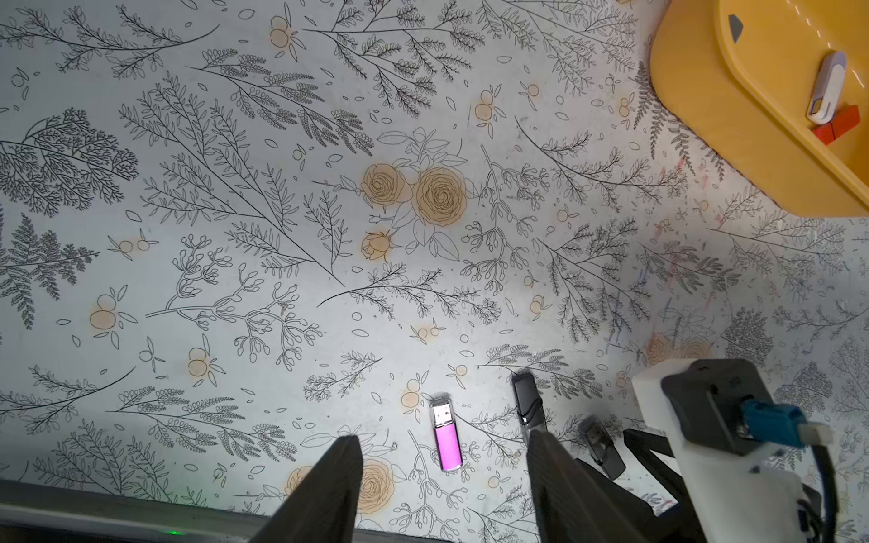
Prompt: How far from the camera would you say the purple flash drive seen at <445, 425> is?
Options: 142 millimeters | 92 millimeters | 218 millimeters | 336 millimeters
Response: 218 millimeters

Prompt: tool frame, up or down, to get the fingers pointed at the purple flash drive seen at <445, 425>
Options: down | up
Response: down

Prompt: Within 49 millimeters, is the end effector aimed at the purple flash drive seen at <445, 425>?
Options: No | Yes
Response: No

